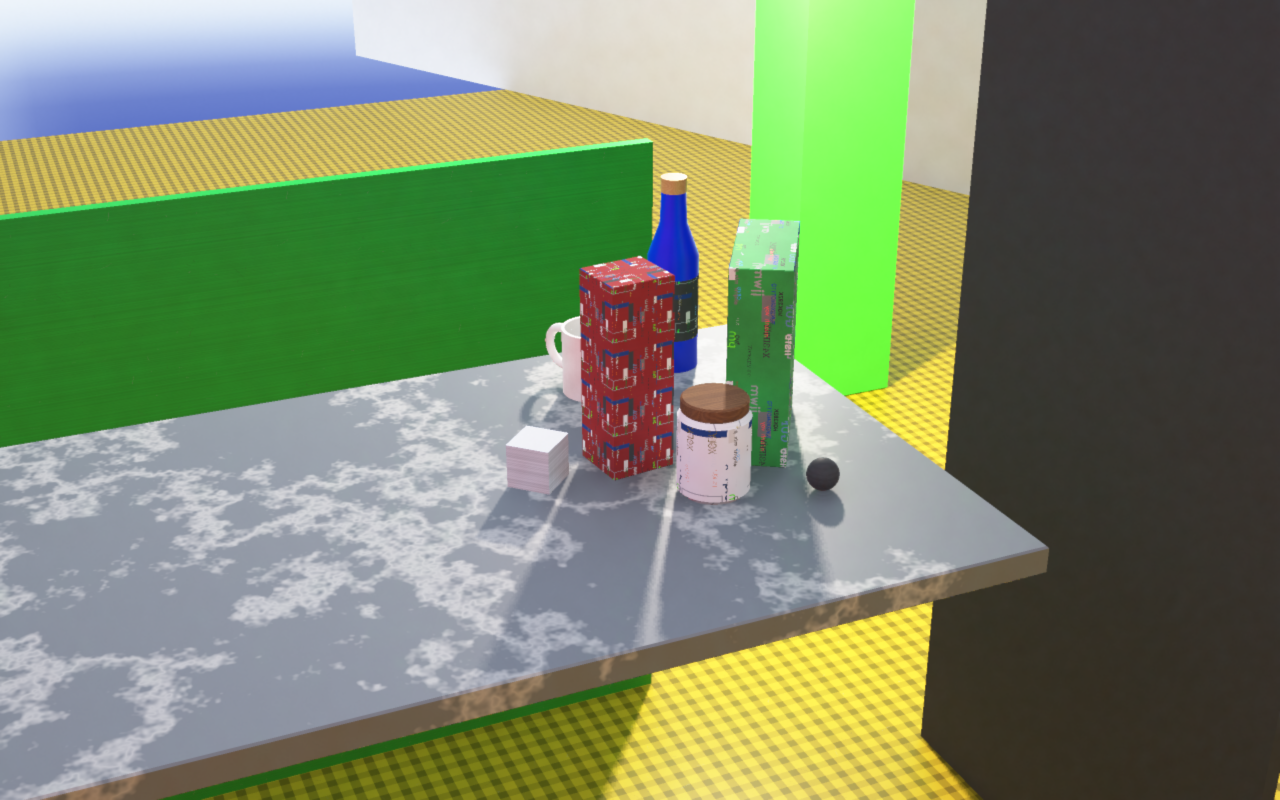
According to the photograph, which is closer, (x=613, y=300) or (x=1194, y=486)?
(x=613, y=300)

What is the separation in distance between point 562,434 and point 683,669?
3.652 feet

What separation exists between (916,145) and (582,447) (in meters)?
3.677

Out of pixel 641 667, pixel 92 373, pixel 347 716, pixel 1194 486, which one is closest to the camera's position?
pixel 347 716

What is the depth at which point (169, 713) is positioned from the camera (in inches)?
48.96

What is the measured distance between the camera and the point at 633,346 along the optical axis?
155.4 cm

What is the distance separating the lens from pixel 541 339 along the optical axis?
88.50 inches

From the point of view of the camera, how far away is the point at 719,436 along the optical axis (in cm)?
151.9

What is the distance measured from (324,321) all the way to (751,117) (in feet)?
11.866

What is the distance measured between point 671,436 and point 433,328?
0.651 m

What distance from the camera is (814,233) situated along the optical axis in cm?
340.1

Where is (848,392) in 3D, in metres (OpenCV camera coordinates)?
(0.480, -0.017, 3.609)

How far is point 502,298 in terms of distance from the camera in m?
2.197

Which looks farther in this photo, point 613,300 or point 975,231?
point 975,231

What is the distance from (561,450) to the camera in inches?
62.53

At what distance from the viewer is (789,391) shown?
1601mm

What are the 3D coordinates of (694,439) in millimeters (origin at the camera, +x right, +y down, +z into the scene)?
(53, 38, 1527)
